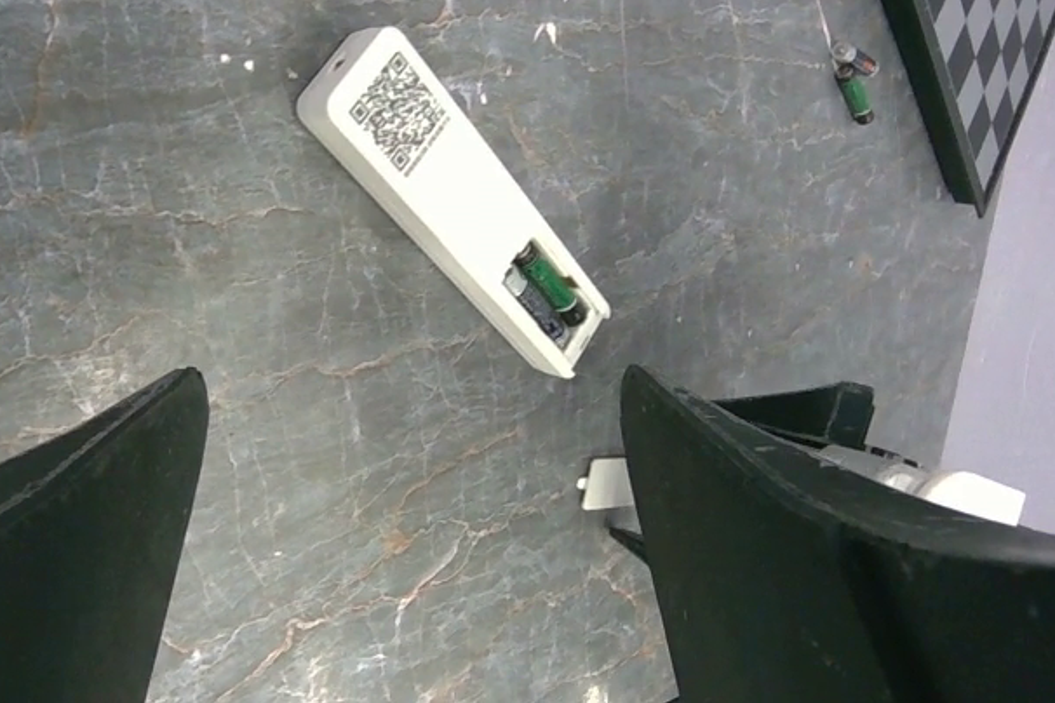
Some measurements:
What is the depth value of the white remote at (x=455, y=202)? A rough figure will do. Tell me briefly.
The depth at the white remote at (x=455, y=202) is 241 millimeters.
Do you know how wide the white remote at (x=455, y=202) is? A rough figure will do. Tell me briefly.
Width-wise, the white remote at (x=455, y=202) comes in at 39 millimeters.
